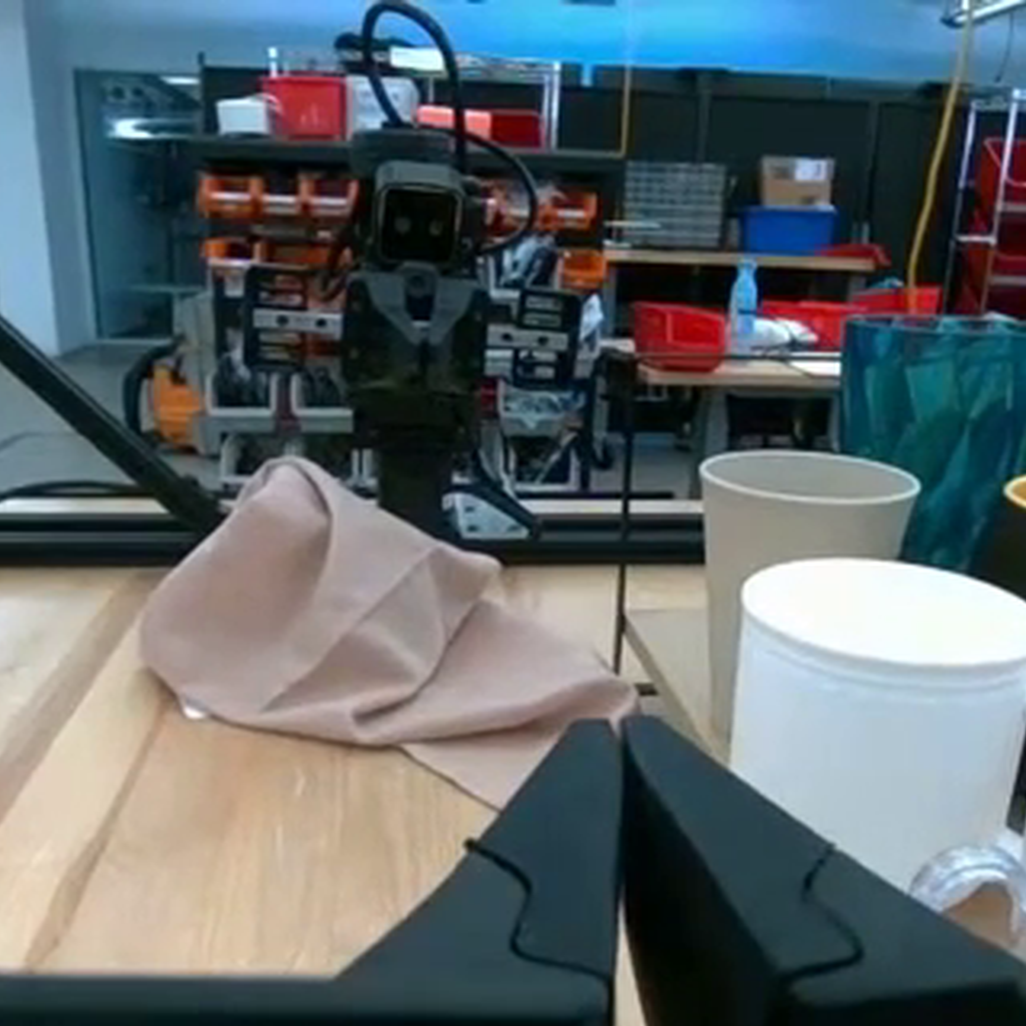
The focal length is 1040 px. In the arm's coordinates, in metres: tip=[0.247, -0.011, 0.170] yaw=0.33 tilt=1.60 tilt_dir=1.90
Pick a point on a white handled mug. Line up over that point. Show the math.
White handled mug: pixel (892, 723)
Going straight down, the gripper lands: below the picture
Gap right in the picture: about 0.089 m
Gap up in the picture: about 0.143 m
Picture right, in the arm's axes = (cos(yaw), sin(yaw)) = (cos(0.33), sin(0.33)) = (0.946, 0.324)
Picture up, in the arm's axes = (-sin(yaw), cos(yaw)) = (-0.324, 0.946)
Move = gap right * picture right + gap up * picture up = 0.089 * (0.946, 0.324) + 0.143 * (-0.324, 0.946) = (0.038, 0.164) m
Goal = tip + move = (0.247, -0.011) + (0.038, 0.164) = (0.285, 0.153) m
Distance to move = sqrt(0.038^2 + 0.164^2) = 0.168 m
Lined up before the move (within 0.02 m)? 0.168 >= 0.02, so no
